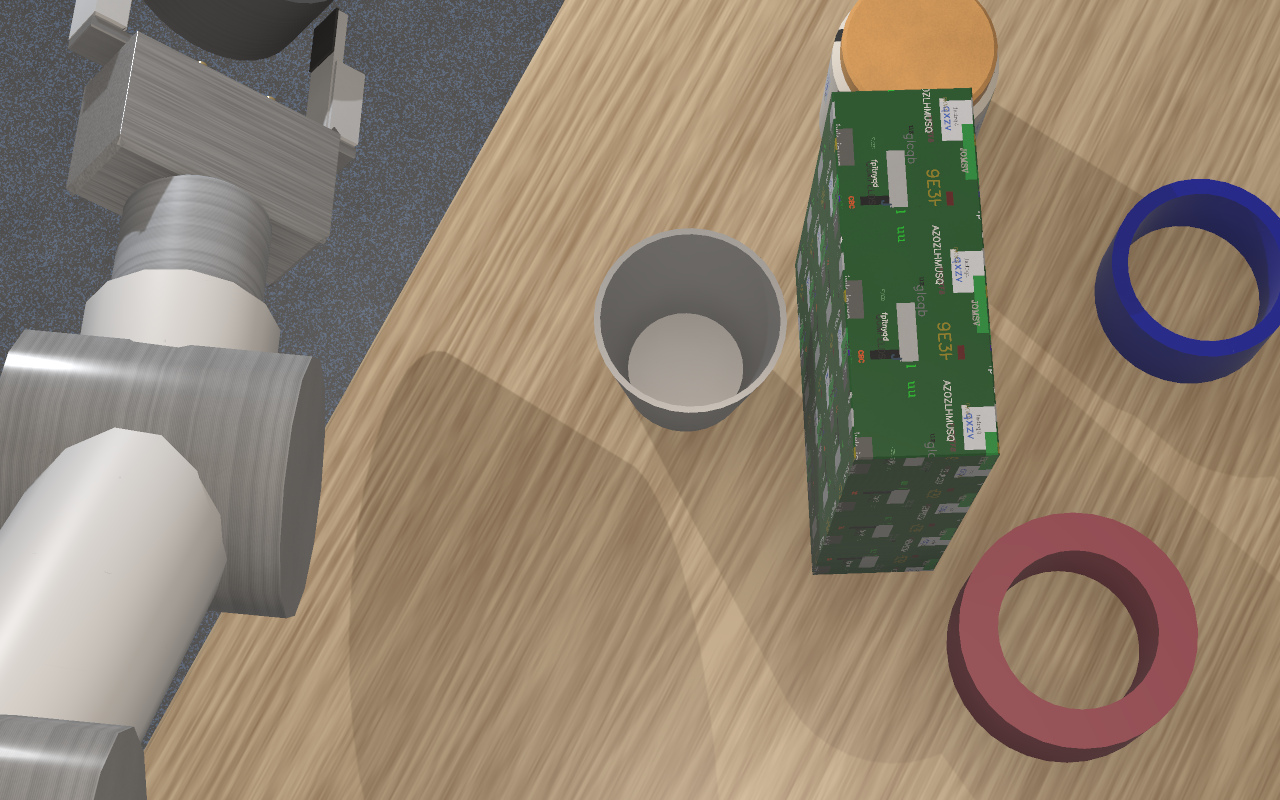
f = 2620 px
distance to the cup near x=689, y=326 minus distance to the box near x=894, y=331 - 0.24 m
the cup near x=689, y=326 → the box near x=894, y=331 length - 0.25 m
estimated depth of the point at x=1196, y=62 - 1.37 m
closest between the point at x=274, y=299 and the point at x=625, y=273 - The point at x=625, y=273
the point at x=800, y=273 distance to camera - 1.30 m
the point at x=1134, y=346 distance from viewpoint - 1.30 m
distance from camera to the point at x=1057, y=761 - 1.27 m
